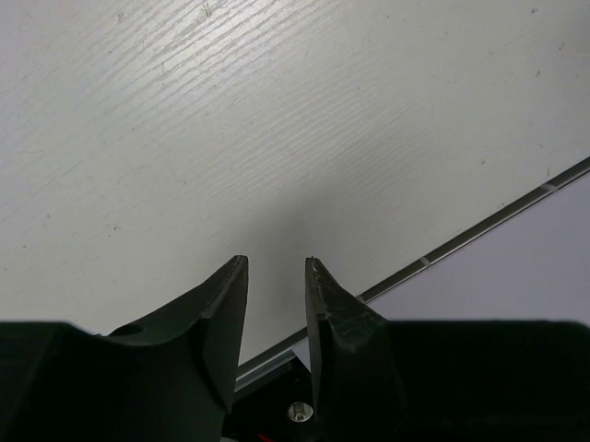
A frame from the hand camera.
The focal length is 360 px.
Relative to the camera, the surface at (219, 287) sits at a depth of 11 cm.
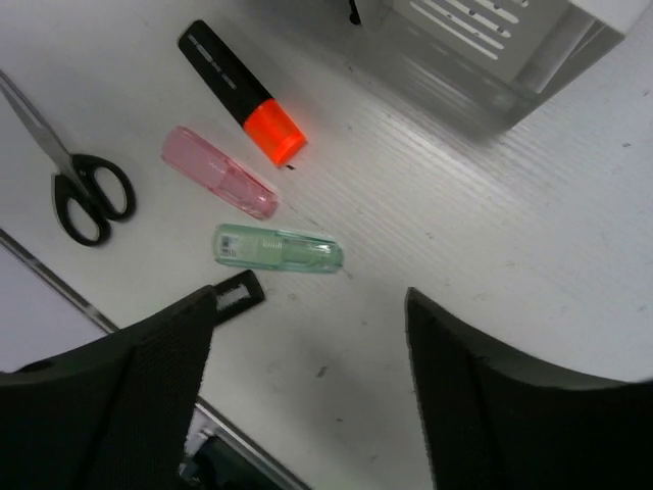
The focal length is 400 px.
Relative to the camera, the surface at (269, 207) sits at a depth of 26 cm.
